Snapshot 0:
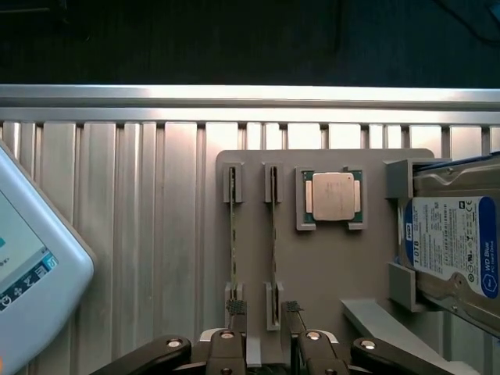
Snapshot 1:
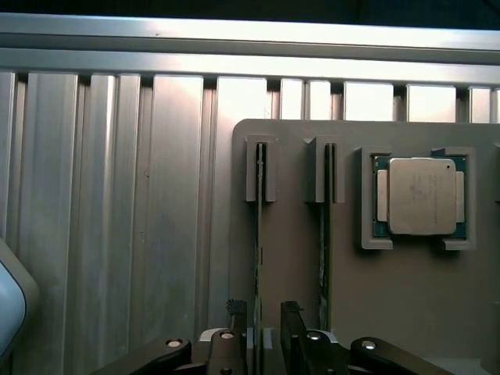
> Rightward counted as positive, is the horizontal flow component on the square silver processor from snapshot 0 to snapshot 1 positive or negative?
positive
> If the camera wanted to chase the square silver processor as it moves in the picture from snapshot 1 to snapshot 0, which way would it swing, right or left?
left
